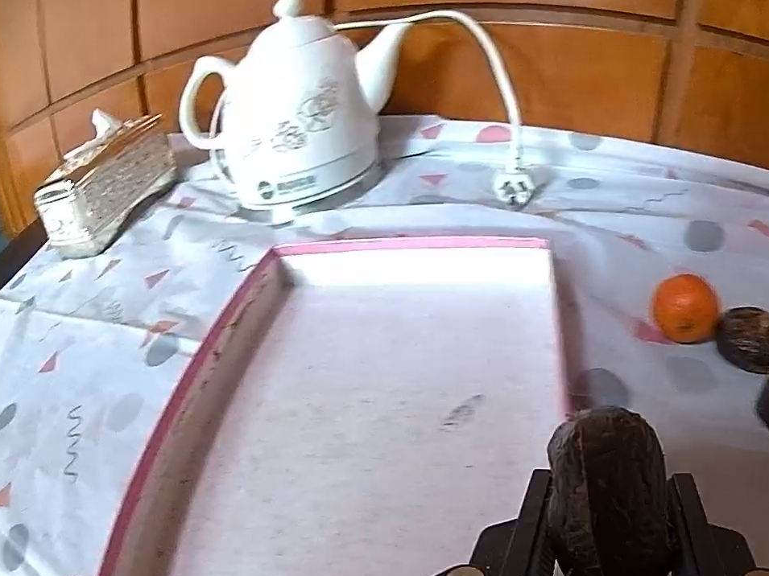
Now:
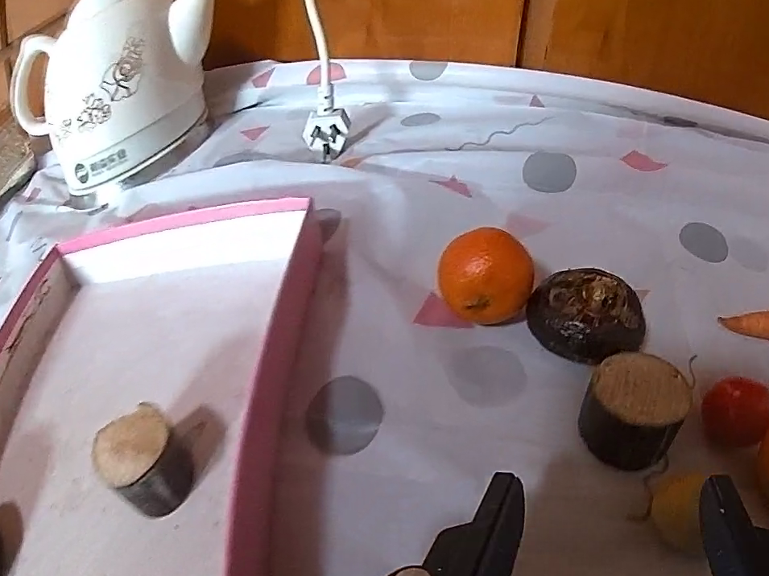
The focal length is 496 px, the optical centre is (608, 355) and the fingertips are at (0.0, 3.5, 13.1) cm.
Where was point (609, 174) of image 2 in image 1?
[747, 239]
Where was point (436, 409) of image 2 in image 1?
[662, 394]
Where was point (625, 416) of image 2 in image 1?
out of view
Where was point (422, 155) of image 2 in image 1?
[598, 214]
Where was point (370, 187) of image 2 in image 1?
[575, 236]
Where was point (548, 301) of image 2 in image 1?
[729, 327]
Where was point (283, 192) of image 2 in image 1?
[503, 232]
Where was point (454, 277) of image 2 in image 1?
[668, 306]
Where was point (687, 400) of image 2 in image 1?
out of view
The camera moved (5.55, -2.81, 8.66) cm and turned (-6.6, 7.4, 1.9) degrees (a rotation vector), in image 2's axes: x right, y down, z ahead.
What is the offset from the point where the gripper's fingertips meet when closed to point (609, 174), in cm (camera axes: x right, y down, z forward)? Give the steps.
Same point in image 1: (747, 239)
Lens distortion: too large to triangulate
Estimated depth ≈ 27.4 cm
Right of the camera ≈ 0.1 cm
Down from the camera ≈ -10.5 cm
From the fingertips = (right, down, depth) - fingertips = (0.1, -10.5, 27.4) - (0.0, 3.5, 13.1) = (0.1, -14.0, 14.3) cm
Would the fingertips close on that exact spot? no
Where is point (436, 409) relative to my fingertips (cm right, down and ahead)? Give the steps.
Same point in image 1: (662, 394)
Lens distortion: small
With the camera's turn undone = (662, 394) rotated by (6.6, -7.4, -1.9) degrees = (598, 336)
Shift in x = 598 - 436 = 162 px
Pixels from centre = 598 - 608 = -10 px
Depth = (focal length · move right - pixels from centre · move ahead) / shift = (496 · 5.55 - (-10) · 8.66) / 162 = (2752.8 - (-86.6)) / 162 = 2839.4 / 162 = 17.5 cm
Right of the camera ≈ -6.4 cm
Down from the camera ≈ 2.0 cm
From the fingertips = (right, down, depth) - fingertips = (-6.4, 2.0, 17.5) - (0.0, 3.5, 13.1) = (-6.4, -1.5, 4.4) cm
Would the fingertips close on that exact spot? no
